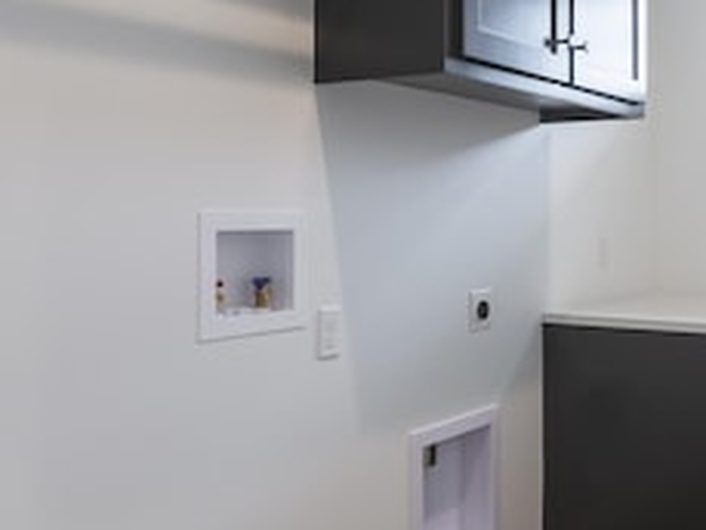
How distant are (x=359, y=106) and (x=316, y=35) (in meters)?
0.20

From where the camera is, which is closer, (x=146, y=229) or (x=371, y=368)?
(x=146, y=229)

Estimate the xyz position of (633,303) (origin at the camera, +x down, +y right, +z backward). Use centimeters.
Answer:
(14, 99, -305)

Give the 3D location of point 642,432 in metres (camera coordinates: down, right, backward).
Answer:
(0.51, 0.88, -2.62)

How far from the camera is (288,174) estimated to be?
2.00m

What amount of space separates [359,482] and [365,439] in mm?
101

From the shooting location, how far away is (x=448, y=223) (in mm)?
2438

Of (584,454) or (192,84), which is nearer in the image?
(192,84)

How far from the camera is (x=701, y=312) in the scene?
8.92 ft

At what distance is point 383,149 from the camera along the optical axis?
2221 millimetres

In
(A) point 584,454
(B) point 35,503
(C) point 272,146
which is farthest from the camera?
(A) point 584,454

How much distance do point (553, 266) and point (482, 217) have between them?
461mm

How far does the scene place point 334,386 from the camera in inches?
84.0

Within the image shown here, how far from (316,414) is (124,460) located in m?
0.48

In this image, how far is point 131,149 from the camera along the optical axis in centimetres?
173

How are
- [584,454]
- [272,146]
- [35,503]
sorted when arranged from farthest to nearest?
[584,454]
[272,146]
[35,503]

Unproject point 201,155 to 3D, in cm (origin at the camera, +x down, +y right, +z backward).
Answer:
(-22, -28, -184)

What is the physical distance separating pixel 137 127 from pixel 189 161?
0.12 metres

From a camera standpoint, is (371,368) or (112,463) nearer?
(112,463)

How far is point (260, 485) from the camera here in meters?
1.98

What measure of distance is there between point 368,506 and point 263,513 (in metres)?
0.34

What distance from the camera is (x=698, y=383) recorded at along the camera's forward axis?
8.20 feet

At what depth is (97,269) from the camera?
5.54 feet
